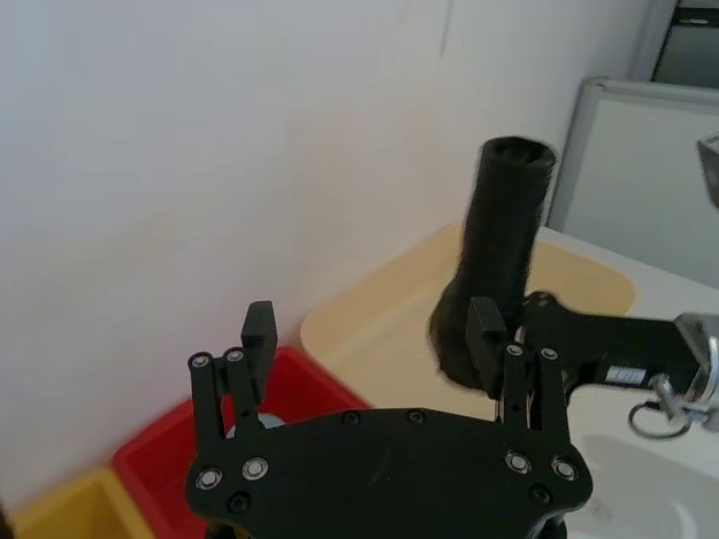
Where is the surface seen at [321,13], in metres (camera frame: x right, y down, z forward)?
(-0.030, -0.204, 0.356)

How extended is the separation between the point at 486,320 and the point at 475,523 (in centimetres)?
8.1

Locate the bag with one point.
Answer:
[504, 223]

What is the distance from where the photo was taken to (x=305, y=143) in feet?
1.29

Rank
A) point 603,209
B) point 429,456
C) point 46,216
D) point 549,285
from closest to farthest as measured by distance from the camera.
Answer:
point 429,456 < point 46,216 < point 549,285 < point 603,209

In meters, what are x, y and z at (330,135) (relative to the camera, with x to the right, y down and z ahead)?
(-0.026, -0.123, 0.413)

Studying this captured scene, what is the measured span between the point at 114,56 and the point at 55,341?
7.38 inches

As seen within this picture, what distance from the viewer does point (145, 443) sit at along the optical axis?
0.38 m

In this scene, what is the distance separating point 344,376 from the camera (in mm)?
563

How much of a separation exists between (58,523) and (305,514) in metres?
0.35

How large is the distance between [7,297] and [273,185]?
0.658 feet

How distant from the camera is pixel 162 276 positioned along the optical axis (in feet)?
1.12

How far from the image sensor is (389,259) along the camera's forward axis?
574mm

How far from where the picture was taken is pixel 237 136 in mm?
343

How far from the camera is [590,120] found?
0.85 m

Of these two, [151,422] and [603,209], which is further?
[603,209]

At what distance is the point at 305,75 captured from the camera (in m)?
0.37

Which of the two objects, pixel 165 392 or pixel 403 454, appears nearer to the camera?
pixel 403 454
